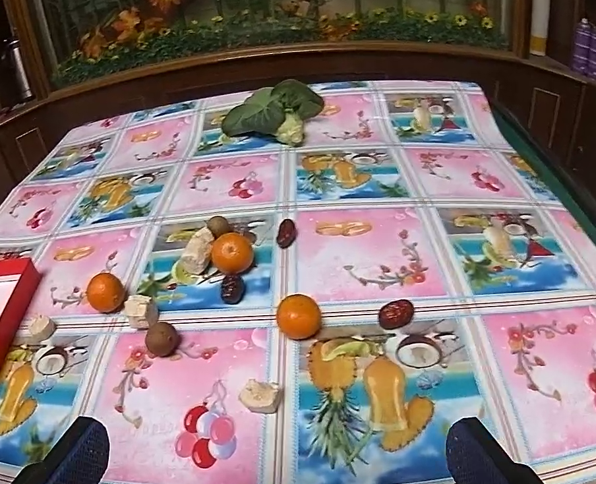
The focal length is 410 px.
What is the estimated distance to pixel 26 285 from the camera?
1.117ft

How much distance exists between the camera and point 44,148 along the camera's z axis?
4.590 feet

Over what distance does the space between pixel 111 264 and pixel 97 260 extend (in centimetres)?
2.1

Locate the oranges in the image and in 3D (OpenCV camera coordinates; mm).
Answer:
(298, 316), at (0, 51, 277)

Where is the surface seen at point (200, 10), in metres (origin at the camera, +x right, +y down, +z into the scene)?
(-0.328, -0.836, 1.249)

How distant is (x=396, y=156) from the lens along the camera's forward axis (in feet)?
1.69

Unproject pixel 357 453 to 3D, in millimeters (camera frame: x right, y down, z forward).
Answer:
(37, 123, 213)

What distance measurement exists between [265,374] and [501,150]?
47.6cm

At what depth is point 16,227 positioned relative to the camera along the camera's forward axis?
46.3 cm

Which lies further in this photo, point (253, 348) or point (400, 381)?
point (253, 348)

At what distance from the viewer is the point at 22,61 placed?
1.23m

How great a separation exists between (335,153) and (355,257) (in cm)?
21.4

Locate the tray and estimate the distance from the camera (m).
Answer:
(0, 341), 0.283 m

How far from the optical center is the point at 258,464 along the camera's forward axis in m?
0.21

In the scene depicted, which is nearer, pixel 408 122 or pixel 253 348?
pixel 253 348

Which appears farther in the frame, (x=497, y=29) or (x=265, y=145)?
(x=497, y=29)

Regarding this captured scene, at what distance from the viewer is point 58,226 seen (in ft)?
1.48

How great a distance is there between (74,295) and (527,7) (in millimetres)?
1573

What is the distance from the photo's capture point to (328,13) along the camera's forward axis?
4.141ft
